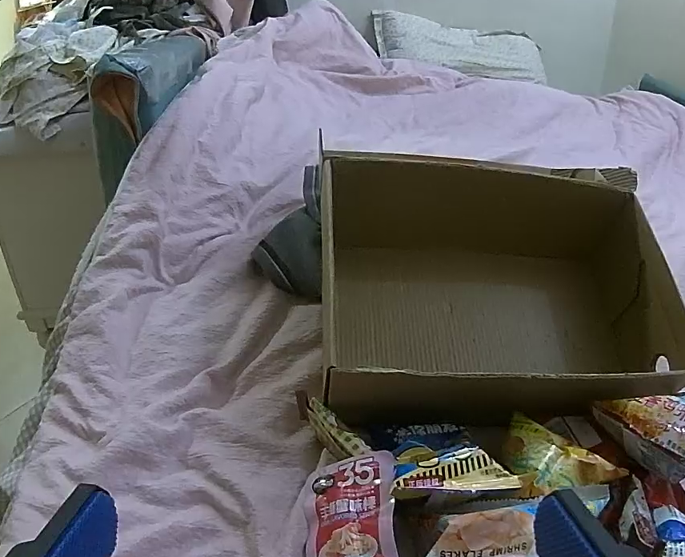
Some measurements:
If I'm looking through this camera, how far away is pixel (x=642, y=394)? A rough figure will do.

12 inches.

What is the depth value of pixel (x=382, y=78)? A rough figure will do.

43 inches.

Identify the one closer to the camera: pixel (x=650, y=1) or pixel (x=239, y=130).

Pixel (x=239, y=130).

Find the distance between pixel (x=228, y=329) and the camera. A rough figure will do.

16 inches.

Which one is deeper in the image, pixel (x=204, y=63) or pixel (x=194, y=278)?

Pixel (x=204, y=63).

If you measured straight from pixel (x=228, y=329) to pixel (x=204, y=63) with a ruler, what would you get? A rough figure will do.

22 inches.

